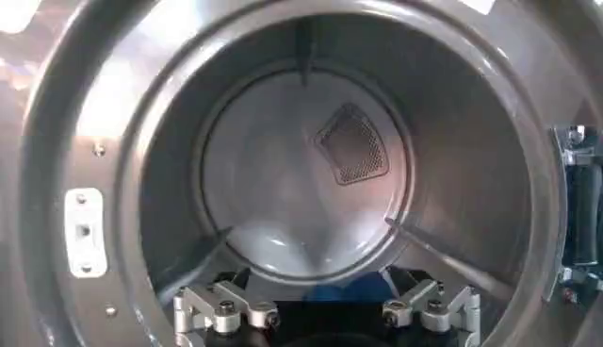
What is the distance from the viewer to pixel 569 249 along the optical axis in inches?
1.75

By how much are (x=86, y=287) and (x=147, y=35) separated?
0.116 feet

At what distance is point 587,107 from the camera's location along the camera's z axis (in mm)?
43

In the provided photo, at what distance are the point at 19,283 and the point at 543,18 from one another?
3.10 inches

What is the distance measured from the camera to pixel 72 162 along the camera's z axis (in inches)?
1.64

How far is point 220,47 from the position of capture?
0.140ft

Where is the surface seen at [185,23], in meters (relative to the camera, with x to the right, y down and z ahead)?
(-0.016, -0.020, 0.041)

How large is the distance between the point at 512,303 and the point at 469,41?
0.039 m

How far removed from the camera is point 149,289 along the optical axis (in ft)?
0.147

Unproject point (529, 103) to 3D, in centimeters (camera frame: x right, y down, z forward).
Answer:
(3.2, -1.0, 4.3)

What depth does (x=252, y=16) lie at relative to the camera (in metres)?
0.043

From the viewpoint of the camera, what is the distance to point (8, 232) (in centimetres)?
4.0

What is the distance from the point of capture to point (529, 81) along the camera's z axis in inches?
1.70
